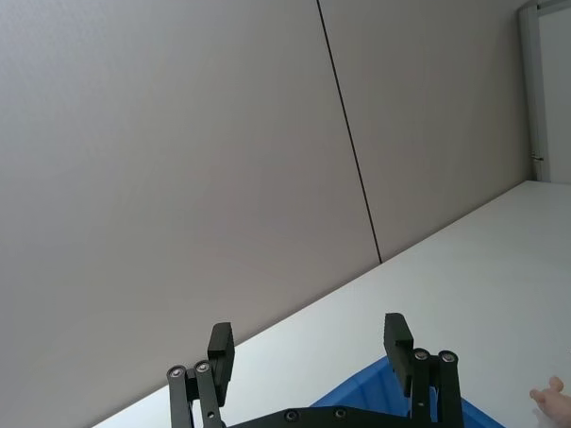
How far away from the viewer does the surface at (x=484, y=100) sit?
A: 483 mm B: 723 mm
B
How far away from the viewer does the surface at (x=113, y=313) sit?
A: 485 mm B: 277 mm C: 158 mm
A
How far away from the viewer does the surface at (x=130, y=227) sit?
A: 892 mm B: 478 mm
B
